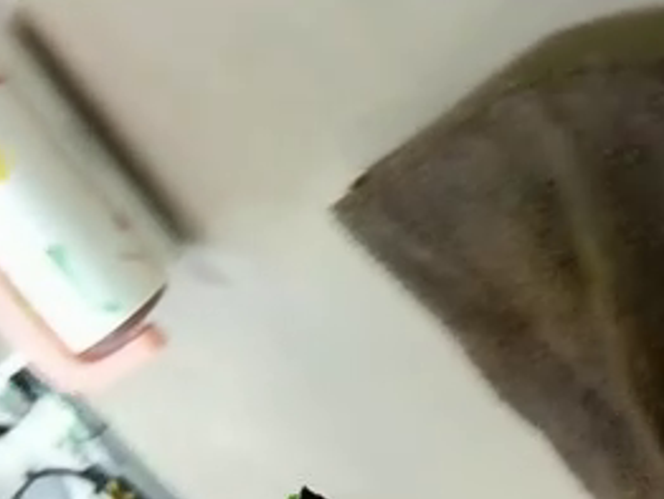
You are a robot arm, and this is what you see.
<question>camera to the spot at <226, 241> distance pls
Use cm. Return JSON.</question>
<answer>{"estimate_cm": 30.8}</answer>
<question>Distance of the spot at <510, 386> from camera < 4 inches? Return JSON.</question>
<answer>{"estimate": false}</answer>
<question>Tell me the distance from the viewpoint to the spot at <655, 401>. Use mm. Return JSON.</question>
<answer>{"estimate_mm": 137}</answer>
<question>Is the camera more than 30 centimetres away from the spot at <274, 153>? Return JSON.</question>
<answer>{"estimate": false}</answer>
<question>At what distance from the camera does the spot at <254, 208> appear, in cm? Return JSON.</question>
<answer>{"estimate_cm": 27.4}</answer>
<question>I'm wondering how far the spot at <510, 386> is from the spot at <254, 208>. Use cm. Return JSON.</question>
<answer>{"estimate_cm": 10.9}</answer>
